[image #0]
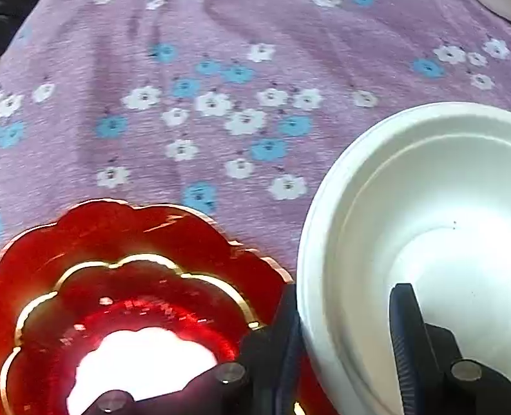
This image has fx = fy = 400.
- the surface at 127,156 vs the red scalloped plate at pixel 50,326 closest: red scalloped plate at pixel 50,326
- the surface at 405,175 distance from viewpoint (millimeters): 138
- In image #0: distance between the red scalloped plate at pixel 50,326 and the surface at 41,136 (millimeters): 144
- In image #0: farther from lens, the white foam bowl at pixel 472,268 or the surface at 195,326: surface at 195,326
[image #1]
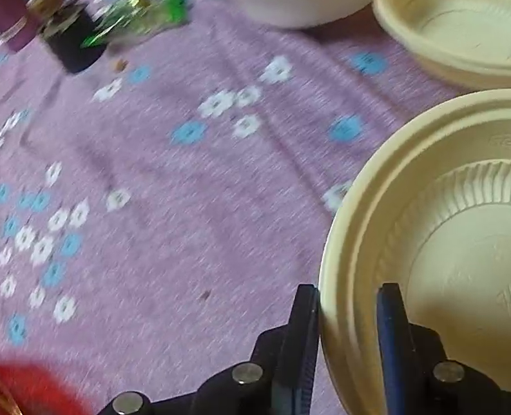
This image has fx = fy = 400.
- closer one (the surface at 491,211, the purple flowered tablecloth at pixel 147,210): surface at 491,211
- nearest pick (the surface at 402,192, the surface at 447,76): surface at 402,192
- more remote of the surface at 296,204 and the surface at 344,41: surface at 344,41
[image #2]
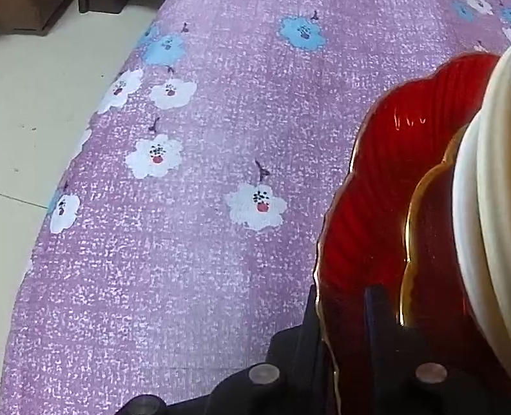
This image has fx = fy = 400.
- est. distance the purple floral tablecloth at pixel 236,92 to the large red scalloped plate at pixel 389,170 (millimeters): 76
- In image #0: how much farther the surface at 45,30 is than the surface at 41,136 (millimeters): 59
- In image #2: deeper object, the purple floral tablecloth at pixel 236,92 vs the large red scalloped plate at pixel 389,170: purple floral tablecloth
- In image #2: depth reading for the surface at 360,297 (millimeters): 104
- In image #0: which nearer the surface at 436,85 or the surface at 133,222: surface at 133,222
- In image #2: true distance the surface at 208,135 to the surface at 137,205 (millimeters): 38
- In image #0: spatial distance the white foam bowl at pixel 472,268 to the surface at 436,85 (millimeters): 177
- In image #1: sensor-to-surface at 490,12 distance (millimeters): 247
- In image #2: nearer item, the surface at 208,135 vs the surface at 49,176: surface at 208,135
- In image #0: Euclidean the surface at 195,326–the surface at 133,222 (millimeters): 60
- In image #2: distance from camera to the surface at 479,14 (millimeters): 209
